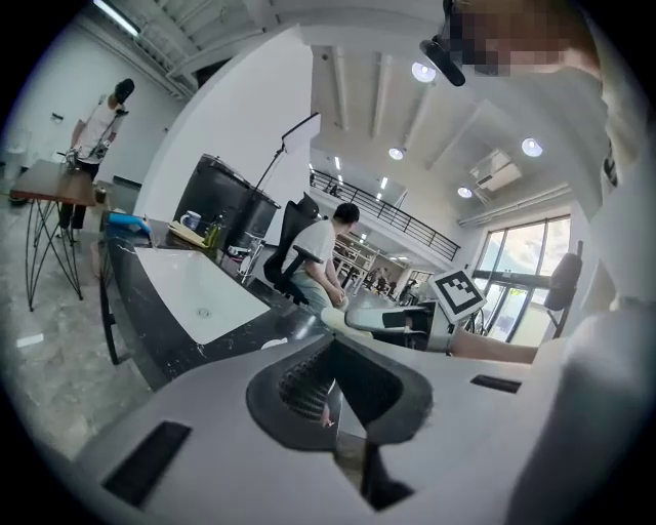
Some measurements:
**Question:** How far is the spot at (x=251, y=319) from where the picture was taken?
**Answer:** 0.395m

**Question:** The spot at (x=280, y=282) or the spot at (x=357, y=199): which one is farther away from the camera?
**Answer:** the spot at (x=357, y=199)

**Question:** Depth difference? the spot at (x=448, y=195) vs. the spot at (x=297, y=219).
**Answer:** 3.776m

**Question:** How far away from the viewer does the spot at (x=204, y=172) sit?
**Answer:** 1.032m

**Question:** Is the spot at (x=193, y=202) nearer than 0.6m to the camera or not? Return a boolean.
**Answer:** false

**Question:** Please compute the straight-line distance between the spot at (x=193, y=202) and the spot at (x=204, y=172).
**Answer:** 0.282m

